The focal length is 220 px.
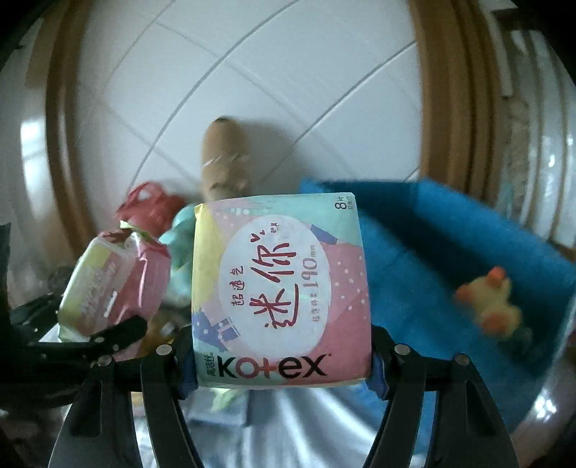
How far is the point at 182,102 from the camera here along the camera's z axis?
24.39 inches

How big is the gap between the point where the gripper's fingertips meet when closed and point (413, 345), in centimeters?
12.3

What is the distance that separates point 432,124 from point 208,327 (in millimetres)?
899

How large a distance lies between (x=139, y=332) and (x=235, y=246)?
0.398 ft

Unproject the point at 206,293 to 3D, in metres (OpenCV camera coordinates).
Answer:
(-0.032, 0.020, 0.087)

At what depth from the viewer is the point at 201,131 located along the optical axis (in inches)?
26.81

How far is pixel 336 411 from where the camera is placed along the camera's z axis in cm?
30.3

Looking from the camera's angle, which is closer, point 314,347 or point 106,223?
point 314,347

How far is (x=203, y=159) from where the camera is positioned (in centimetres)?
61.5

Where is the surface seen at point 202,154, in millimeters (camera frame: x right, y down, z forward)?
(-251, -282, 619)

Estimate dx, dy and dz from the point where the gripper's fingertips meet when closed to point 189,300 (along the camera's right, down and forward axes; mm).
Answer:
(-202, 80, 307)

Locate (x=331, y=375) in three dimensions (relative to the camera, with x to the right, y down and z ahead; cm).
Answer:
(1.9, 5.2, 7.6)

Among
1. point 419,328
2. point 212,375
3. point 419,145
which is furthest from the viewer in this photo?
point 419,145

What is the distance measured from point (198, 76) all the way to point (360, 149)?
65.8cm

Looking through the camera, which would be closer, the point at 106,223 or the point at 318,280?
the point at 318,280

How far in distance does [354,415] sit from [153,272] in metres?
0.380

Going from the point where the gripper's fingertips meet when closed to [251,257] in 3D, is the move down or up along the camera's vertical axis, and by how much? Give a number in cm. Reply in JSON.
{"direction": "up", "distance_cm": 3.2}

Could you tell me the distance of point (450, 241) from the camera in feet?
1.557

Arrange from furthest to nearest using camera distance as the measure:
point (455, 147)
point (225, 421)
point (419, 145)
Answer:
point (419, 145) → point (455, 147) → point (225, 421)

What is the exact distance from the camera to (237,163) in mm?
608

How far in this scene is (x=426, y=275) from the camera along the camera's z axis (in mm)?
170

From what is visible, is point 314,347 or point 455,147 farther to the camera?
point 455,147

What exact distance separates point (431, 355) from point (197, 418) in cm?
37.6

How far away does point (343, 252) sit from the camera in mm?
90

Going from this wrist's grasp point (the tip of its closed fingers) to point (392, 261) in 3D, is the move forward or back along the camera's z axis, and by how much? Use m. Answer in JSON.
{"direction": "forward", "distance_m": 0.077}

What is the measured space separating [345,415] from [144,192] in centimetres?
91.9

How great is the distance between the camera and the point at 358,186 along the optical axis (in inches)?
21.48
